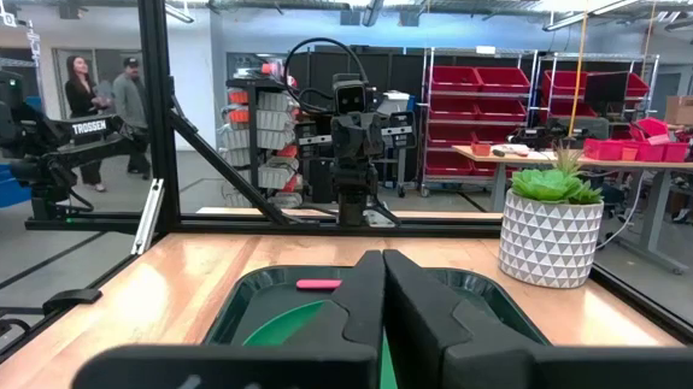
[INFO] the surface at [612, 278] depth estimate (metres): 0.56
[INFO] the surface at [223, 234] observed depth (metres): 0.74
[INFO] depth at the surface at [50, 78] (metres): 4.59
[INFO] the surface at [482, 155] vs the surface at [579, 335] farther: surface at [482, 155]
